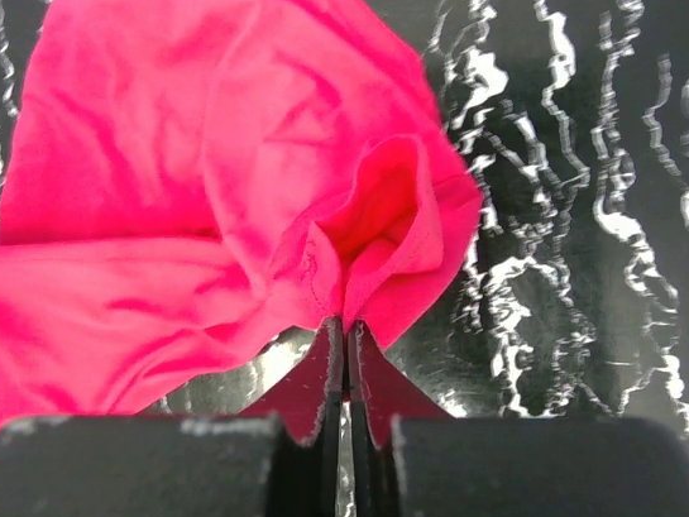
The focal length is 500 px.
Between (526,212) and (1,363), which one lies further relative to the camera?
(1,363)

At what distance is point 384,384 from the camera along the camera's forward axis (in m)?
0.094

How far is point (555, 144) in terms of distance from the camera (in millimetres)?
343

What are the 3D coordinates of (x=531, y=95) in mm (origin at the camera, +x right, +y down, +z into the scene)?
(132, -115, 347)

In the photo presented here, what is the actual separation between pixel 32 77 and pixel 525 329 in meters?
0.443

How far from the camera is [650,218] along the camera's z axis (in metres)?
0.329

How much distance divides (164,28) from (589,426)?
42.4 centimetres

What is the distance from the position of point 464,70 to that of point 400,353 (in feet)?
0.694

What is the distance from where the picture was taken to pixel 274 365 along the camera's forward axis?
1.267ft

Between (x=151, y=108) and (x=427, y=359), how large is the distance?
0.293 m

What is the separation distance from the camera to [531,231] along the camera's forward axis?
1.134ft

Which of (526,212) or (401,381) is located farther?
(526,212)

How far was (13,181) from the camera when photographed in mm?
423

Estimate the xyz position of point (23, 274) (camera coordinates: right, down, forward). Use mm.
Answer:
(-245, 13, 378)

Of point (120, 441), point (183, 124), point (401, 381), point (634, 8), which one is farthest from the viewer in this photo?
point (183, 124)

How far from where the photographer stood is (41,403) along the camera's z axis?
1.324ft

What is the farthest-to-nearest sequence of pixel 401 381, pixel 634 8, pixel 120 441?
pixel 634 8 > pixel 401 381 > pixel 120 441

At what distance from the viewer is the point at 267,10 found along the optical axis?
0.360 m

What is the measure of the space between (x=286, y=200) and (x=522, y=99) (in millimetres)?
182

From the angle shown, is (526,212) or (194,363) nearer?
(526,212)

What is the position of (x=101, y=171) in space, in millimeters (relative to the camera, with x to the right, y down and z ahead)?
(-200, -72, 411)

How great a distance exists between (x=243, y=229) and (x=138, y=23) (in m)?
0.182

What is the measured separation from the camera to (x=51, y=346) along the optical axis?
15.71 inches
